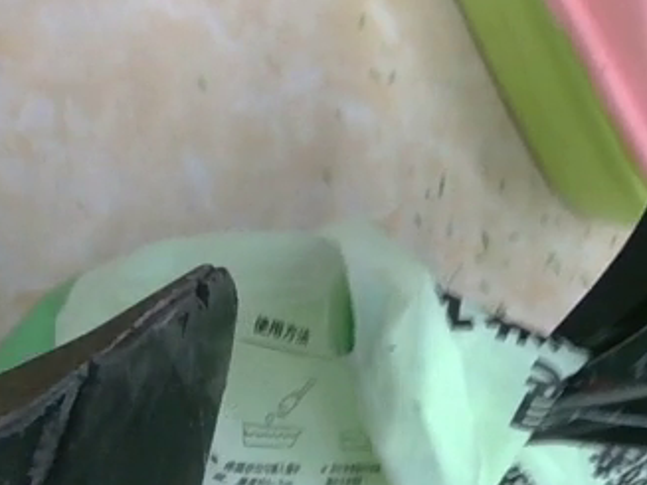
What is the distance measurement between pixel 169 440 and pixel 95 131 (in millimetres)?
256

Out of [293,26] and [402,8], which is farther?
[402,8]

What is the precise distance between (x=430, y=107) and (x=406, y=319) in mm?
250

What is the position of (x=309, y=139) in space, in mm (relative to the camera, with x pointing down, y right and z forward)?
(-49, -5, 408)

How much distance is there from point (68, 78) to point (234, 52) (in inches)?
2.93

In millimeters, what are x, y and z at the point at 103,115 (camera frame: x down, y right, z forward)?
(-52, -87, 362)

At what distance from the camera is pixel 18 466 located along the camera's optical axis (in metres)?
0.085

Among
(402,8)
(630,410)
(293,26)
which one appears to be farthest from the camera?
(402,8)

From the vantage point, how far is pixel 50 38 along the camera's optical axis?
0.357 metres

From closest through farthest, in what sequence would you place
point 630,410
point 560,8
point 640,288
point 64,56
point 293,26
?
point 640,288
point 630,410
point 64,56
point 560,8
point 293,26

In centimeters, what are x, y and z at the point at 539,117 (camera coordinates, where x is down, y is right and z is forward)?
(-6.7, 11.6, 44.5)

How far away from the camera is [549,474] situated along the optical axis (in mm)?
279

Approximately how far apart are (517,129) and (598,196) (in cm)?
6.5

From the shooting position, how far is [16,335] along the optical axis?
332 millimetres

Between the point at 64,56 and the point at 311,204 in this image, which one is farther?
the point at 311,204

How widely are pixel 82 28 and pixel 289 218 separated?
0.387 feet

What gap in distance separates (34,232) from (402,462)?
18.8cm

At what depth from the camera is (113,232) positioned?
1.175ft

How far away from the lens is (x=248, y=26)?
1.317ft

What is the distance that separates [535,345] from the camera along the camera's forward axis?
23.8 centimetres

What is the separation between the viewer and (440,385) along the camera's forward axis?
21.7 centimetres

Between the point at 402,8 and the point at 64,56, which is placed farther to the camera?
the point at 402,8

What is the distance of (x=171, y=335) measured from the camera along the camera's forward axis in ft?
0.405
